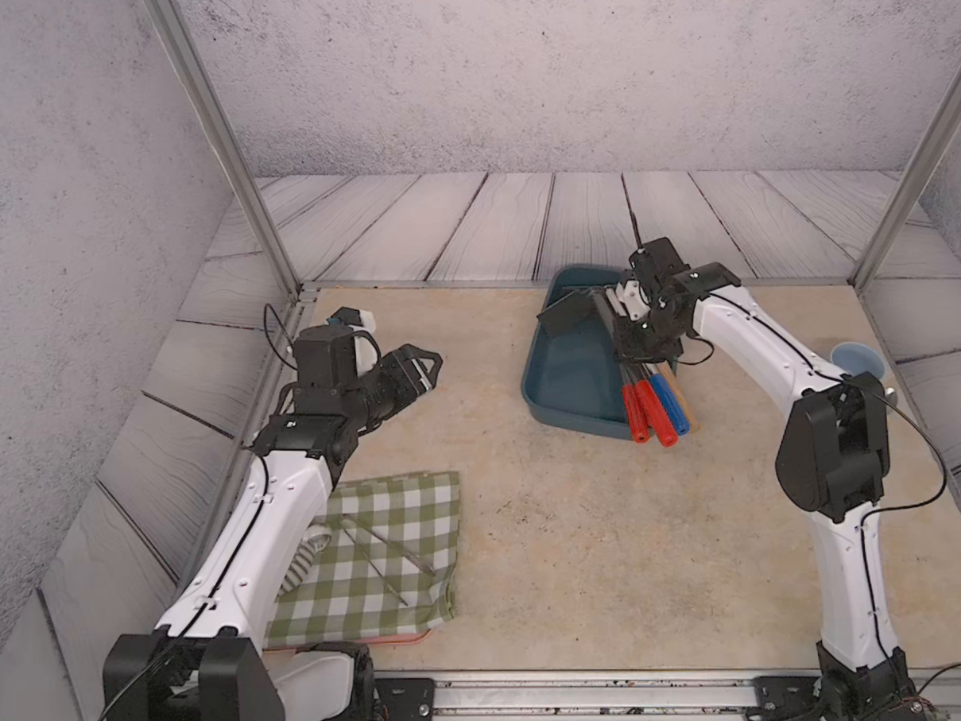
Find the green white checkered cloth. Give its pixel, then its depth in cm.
(387, 571), 85.9 cm
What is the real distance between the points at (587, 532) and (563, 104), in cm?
68.0
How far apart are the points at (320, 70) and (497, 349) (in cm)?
55.1
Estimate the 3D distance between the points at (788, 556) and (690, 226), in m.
0.610
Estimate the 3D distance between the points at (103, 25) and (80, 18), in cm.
4.6
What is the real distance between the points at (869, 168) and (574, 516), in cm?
80.0
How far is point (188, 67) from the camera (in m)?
0.897
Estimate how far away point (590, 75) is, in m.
0.947
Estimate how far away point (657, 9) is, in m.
0.872
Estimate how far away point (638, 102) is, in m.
0.979
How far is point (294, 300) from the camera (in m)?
1.258
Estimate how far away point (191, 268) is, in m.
0.942
